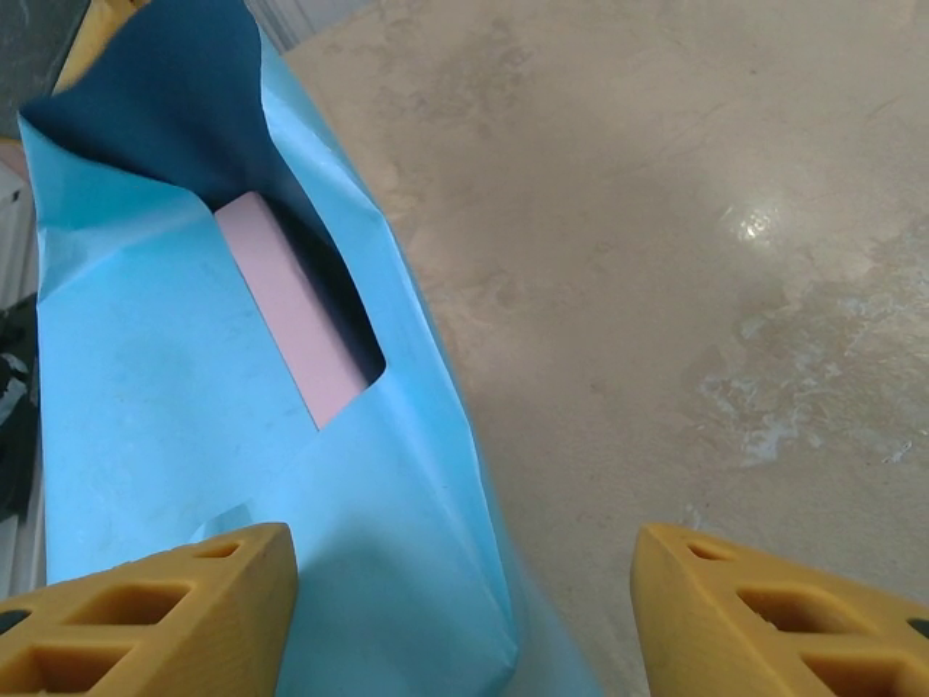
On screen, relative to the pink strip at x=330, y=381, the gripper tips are lower.
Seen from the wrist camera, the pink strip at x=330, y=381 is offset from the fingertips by 27 mm to the left.
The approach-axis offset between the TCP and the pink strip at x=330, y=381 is 30 mm.
